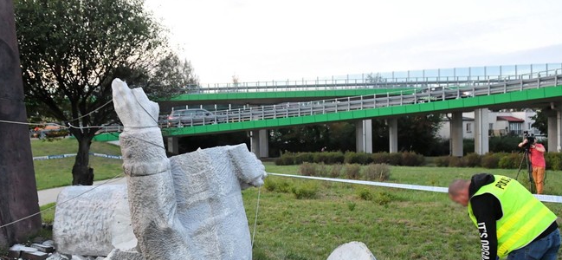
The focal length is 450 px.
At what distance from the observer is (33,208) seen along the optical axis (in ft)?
21.3

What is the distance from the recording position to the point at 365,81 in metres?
43.2

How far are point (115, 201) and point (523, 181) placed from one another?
37.0ft

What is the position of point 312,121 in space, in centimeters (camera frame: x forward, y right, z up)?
(3079, 211, 56)

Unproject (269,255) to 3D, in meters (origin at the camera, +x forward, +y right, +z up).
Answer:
(6.54, -0.16, -1.80)

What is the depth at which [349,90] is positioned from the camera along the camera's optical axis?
42120 mm

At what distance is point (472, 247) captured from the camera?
7.21 meters

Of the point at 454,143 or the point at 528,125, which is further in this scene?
the point at 528,125

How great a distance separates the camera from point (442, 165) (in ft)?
76.8

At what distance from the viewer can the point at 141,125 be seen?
4214mm

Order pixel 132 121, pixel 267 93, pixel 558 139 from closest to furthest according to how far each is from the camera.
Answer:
pixel 132 121 → pixel 558 139 → pixel 267 93

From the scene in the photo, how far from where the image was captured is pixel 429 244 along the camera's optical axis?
7.49m

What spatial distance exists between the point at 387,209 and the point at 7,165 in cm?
761

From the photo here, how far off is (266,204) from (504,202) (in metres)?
8.33

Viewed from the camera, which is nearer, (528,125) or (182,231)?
(182,231)

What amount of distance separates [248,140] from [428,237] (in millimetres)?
36258

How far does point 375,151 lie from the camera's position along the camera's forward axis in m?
39.8

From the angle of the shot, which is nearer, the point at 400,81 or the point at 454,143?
the point at 454,143

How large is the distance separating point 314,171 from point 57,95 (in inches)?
373

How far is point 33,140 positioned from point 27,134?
32707 mm

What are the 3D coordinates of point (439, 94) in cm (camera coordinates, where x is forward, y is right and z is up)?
(2785, 966, 219)

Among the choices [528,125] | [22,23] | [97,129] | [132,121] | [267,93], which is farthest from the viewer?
[528,125]

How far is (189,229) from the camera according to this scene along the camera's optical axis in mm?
4515
